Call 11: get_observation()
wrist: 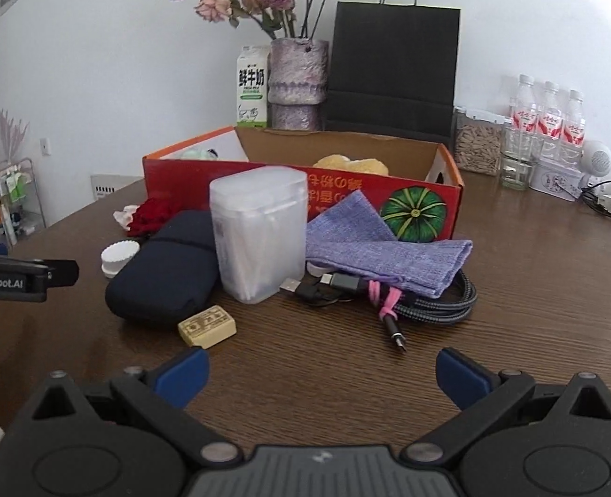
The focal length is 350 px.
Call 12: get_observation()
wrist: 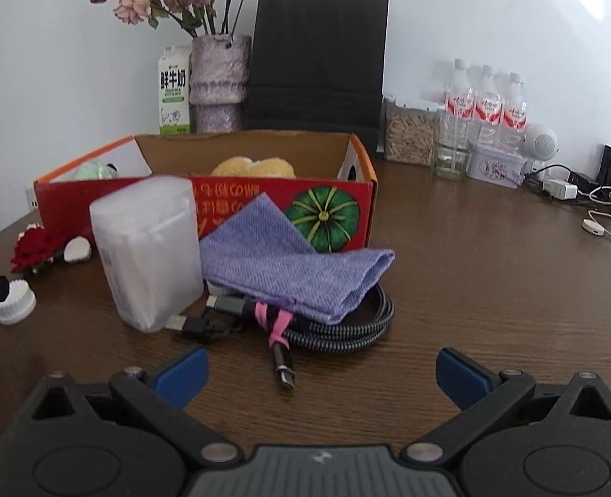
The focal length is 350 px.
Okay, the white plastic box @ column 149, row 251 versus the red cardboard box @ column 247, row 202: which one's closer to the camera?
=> the white plastic box
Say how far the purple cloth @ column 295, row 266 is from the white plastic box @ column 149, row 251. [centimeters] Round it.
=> ~9 cm
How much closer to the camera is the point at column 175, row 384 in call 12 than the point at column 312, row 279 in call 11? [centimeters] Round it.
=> 17 cm
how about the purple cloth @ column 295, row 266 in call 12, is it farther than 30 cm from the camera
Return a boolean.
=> false
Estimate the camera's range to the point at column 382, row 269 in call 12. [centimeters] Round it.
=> ~23 cm
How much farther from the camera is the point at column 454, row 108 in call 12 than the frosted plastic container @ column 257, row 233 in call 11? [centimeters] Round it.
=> 37 cm
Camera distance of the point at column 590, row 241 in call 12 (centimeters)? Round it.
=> ~38 cm
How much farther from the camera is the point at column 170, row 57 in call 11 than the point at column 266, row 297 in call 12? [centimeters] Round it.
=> 66 cm
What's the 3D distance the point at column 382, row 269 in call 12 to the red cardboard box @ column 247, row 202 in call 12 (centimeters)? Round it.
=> ~11 cm
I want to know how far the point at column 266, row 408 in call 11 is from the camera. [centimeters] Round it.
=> ~17 cm
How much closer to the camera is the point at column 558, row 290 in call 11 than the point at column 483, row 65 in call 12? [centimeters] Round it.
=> 33 cm
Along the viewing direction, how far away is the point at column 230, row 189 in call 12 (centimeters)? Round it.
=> ~26 cm
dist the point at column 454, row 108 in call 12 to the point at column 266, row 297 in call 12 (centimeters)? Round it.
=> ~58 cm
